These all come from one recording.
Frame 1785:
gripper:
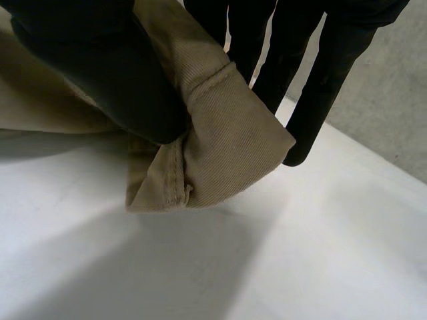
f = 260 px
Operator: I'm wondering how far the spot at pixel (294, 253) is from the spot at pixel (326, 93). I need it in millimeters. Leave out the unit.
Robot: 119
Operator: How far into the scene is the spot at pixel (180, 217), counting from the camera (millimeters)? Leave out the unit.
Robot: 172
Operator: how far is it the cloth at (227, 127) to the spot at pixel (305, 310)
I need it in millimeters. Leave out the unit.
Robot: 129
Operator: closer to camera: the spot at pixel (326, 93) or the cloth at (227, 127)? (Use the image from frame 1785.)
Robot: cloth at (227, 127)
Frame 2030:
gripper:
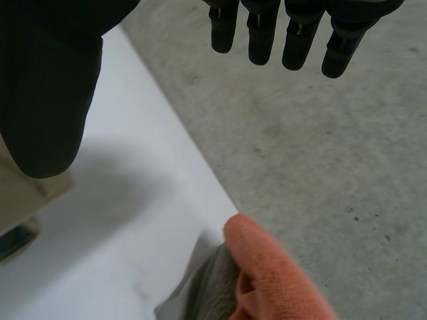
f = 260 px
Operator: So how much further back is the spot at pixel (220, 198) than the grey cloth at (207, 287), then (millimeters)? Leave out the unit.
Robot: 286
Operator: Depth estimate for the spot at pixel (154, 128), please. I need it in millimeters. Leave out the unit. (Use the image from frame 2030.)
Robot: 416
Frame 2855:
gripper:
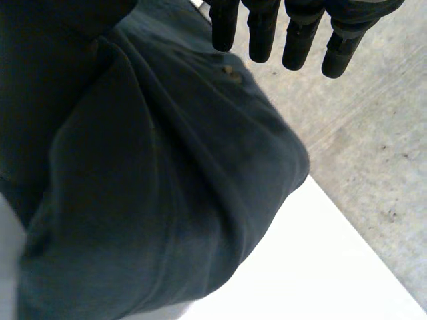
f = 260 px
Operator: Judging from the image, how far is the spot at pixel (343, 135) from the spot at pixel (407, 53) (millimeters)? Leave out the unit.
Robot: 199
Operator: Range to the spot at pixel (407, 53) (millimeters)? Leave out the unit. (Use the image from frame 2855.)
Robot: 527
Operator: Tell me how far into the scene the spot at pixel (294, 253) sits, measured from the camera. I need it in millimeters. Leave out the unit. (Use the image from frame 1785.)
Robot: 191
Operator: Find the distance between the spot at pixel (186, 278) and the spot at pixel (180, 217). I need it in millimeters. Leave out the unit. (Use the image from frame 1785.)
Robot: 42
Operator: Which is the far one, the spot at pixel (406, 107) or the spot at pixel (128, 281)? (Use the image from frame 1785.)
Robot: spot at pixel (406, 107)
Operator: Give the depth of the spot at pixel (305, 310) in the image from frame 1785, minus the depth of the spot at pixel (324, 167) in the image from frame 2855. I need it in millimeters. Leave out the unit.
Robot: -440
